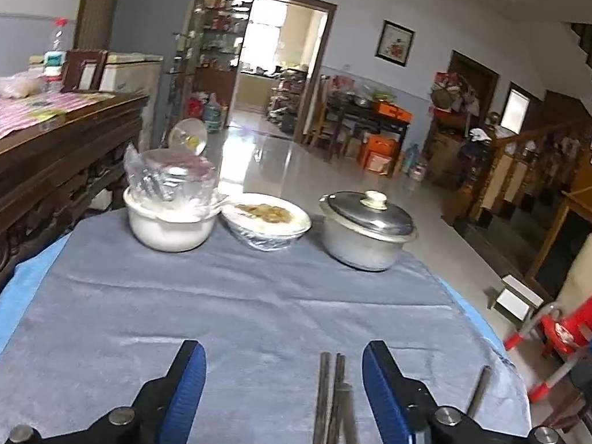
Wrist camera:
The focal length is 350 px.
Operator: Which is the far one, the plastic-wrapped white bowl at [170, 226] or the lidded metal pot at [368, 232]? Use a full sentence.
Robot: In terms of distance to the camera, between the plastic-wrapped white bowl at [170, 226] and the lidded metal pot at [368, 232] the larger belongs to the lidded metal pot.
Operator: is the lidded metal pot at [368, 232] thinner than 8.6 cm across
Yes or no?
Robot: No.
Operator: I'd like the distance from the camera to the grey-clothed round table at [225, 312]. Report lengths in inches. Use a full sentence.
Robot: The distance between the lens and the grey-clothed round table at [225, 312] is 20.1 in.
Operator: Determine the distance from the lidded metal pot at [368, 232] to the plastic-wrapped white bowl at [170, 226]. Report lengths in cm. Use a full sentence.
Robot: The distance from the lidded metal pot at [368, 232] to the plastic-wrapped white bowl at [170, 226] is 36.3 cm.
